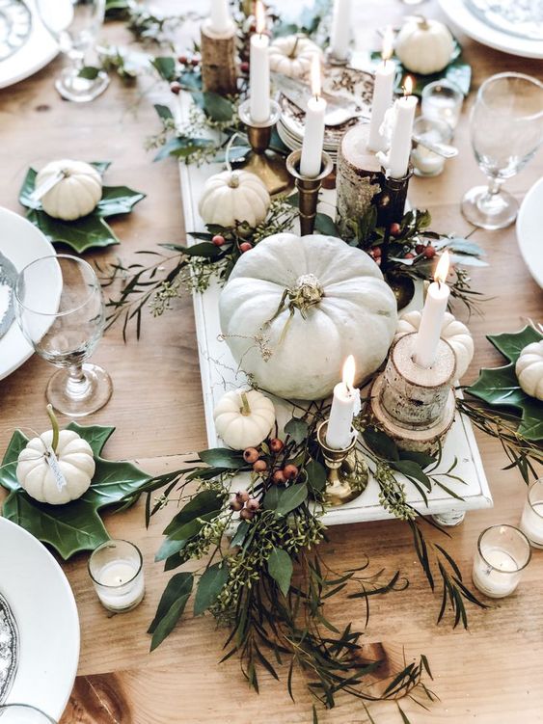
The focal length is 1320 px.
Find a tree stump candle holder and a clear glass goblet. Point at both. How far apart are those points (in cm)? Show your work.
Tree stump candle holder: at (415, 397), depth ≈ 133.4 cm
Clear glass goblet: at (65, 330), depth ≈ 143.6 cm
Gap in the image plane ≈ 37.6 cm
Depth gap = 143.6 − 133.4 = 10.2 cm
Distance = √(gap in the image plane² + depth gap²) = √(37.6² + 10.2²) = 39.0 cm
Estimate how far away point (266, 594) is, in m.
1.350
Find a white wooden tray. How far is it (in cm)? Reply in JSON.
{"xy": [230, 380], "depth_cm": 147.0}
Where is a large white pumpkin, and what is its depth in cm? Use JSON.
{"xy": [308, 314], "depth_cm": 138.5}
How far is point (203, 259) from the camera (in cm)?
158.0
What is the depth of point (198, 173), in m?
1.709
